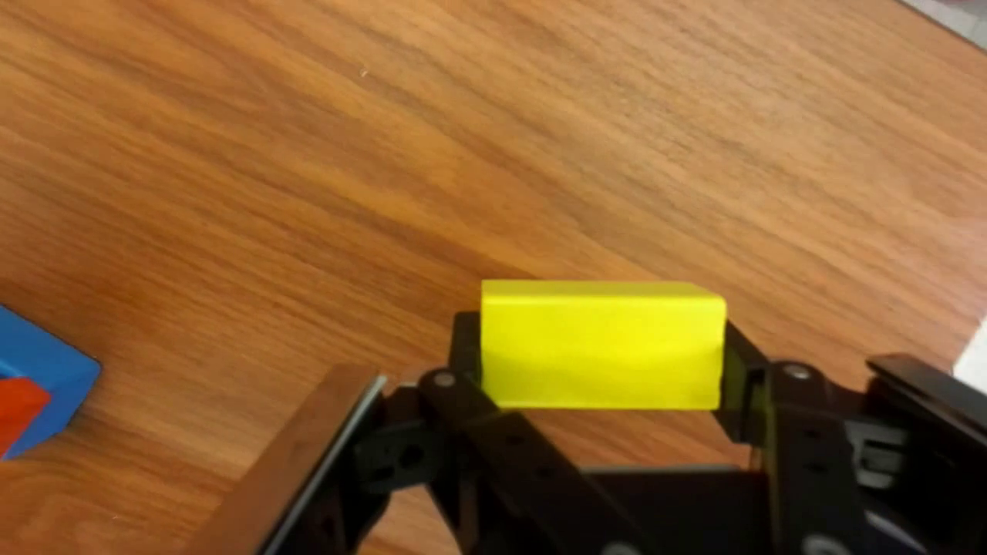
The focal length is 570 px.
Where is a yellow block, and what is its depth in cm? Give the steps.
Position in the image: (591, 344)
Edge pixels: (481, 343), (723, 346)
Span in the image = √((723 - 481)² + (346 - 343)²) = 242 px
True span ≈ 6.1 cm
Depth = focal length · true span / span in the image = 570 · 6.1 / 242 = 14.4 cm
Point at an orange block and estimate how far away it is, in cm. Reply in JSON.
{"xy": [25, 398], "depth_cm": 16.6}
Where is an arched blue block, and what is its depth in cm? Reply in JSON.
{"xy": [39, 357], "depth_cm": 18.2}
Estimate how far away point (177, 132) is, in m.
0.192
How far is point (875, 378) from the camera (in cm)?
11.9
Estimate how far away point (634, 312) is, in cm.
14.4
